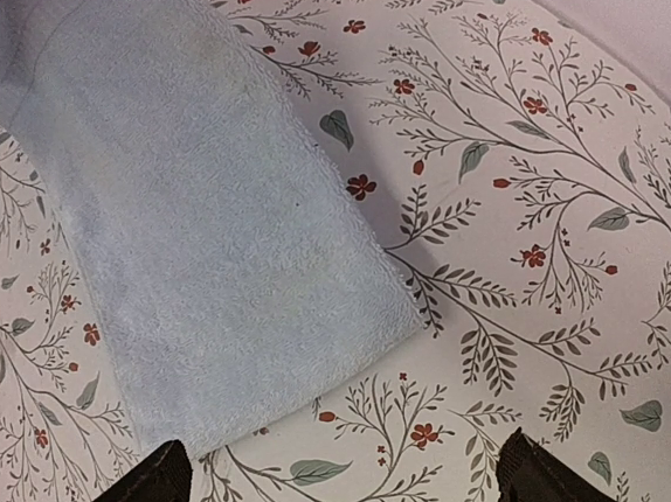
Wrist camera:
The z-distance from the camera to pixel [40, 412] is 21.8 cm.
The picture puts pixel [495, 187] at a depth of 21.8 cm.
Pixel [521, 137] appears at a camera distance of 22.6 cm.
